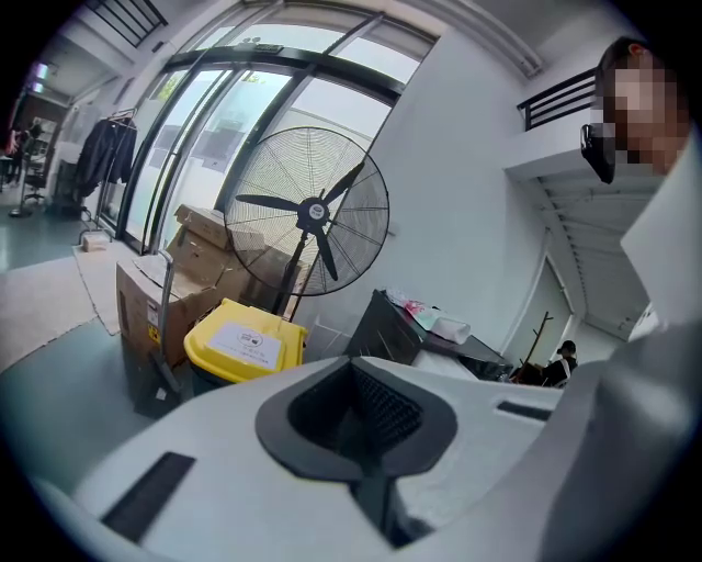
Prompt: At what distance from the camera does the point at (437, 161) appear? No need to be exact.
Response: About 1004 millimetres.

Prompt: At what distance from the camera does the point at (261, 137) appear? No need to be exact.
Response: About 1052 millimetres.

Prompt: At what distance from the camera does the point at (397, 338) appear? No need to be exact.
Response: About 506 millimetres.

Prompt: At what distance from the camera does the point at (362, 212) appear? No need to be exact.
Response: About 795 millimetres.

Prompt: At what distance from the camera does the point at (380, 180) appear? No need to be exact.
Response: About 749 millimetres.

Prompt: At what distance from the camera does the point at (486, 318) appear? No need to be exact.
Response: About 1352 millimetres.

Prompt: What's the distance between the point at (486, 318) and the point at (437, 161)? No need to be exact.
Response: About 1498 millimetres.

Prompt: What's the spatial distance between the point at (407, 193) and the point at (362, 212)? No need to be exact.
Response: About 481 millimetres.

